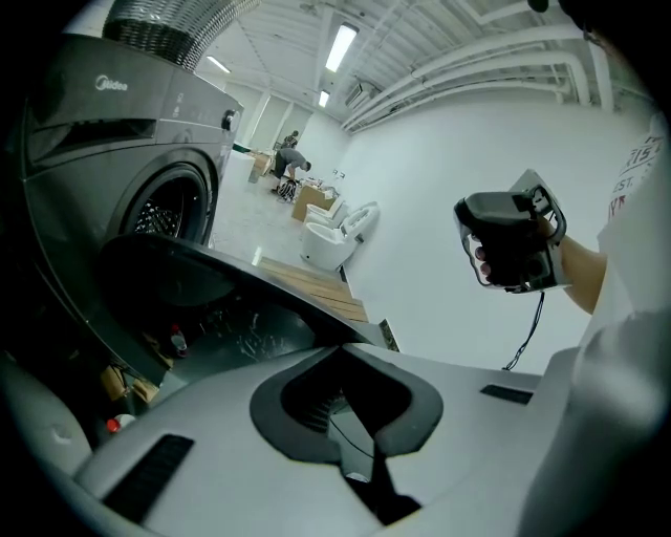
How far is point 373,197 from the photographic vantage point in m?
1.977

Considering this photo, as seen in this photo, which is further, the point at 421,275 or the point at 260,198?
the point at 260,198

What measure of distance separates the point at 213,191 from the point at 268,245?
1345 millimetres

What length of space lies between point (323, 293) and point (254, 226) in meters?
1.295

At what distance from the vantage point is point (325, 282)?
1.607m

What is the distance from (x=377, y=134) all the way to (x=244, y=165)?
258.4 centimetres

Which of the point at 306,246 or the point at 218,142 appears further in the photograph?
the point at 306,246

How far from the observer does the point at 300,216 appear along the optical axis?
8.745 ft

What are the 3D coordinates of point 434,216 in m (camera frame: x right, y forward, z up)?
(0.760, 1.092, 0.387)

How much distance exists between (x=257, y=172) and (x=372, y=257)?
3.535m

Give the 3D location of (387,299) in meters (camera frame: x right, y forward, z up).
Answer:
(0.416, 1.258, -0.275)

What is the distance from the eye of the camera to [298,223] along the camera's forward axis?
2551 millimetres

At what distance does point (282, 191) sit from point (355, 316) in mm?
3086

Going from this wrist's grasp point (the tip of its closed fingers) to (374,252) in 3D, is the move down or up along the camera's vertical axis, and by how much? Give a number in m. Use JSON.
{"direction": "up", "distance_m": 0.197}

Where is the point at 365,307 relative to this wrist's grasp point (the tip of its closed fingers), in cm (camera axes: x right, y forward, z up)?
(25.9, 134.0, -34.0)

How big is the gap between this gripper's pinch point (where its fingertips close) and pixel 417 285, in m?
1.106

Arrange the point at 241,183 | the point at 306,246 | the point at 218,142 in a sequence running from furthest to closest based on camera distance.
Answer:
the point at 241,183 → the point at 306,246 → the point at 218,142

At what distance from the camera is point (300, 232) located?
2.369 metres

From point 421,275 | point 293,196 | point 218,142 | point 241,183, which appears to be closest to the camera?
point 218,142

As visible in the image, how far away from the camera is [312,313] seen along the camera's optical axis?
99 mm

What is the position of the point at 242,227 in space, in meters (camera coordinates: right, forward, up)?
(-1.146, 1.734, 0.476)

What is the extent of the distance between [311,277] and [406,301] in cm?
90.5

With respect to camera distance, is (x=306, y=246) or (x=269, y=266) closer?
(x=269, y=266)

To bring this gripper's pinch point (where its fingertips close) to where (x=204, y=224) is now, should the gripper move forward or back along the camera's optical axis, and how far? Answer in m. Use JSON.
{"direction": "forward", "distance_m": 0.365}

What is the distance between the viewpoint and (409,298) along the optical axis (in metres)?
1.079

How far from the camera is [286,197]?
322.6 centimetres

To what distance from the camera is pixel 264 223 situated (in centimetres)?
205.1
